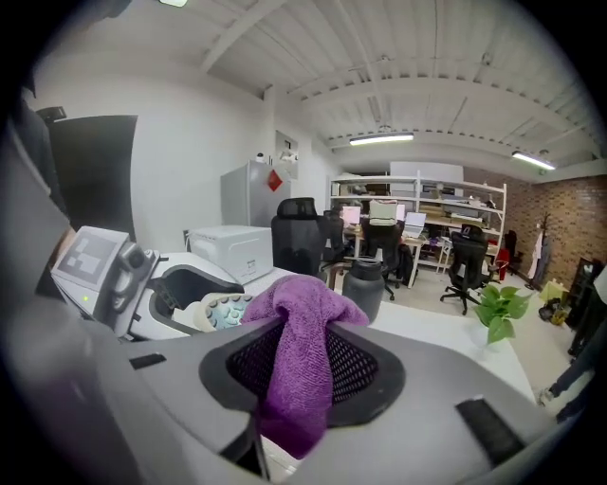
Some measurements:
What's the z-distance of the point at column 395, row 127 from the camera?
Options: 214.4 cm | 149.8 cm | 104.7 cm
214.4 cm
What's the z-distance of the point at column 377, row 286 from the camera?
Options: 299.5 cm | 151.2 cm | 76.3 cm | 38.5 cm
38.5 cm
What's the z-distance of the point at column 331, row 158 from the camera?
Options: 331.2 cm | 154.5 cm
331.2 cm
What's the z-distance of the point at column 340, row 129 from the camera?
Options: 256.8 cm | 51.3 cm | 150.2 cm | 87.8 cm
256.8 cm
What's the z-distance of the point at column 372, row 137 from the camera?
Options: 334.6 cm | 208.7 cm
208.7 cm
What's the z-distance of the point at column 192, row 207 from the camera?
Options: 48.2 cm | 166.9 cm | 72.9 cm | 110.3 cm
110.3 cm
